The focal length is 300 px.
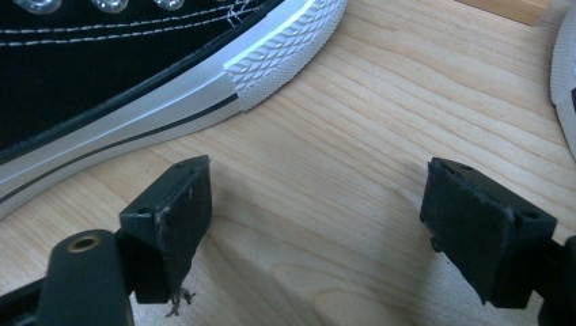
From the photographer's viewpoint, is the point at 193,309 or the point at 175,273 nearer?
the point at 175,273

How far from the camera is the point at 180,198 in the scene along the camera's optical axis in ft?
0.229

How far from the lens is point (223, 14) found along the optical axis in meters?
0.097

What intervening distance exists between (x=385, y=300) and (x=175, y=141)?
96 mm

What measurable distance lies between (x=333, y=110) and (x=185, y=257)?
8.4cm

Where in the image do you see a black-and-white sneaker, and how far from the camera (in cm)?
(136, 74), 8.9 cm

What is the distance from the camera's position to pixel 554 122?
0.405 ft

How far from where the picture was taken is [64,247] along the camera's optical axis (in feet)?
0.191

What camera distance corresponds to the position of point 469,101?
0.423 ft

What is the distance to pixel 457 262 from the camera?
0.075 meters

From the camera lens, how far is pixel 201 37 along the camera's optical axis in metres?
0.096

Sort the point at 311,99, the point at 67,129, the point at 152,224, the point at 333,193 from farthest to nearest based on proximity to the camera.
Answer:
1. the point at 311,99
2. the point at 333,193
3. the point at 67,129
4. the point at 152,224

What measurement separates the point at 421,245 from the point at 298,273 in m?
0.043

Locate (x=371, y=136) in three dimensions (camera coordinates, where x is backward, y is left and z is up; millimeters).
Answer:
(-120, -34, 11)

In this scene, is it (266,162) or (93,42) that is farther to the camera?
(266,162)

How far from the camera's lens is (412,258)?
0.098 m

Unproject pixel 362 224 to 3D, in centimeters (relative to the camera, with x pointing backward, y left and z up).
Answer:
(-10.3, -2.6, -2.2)

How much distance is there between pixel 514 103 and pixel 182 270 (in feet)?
0.481
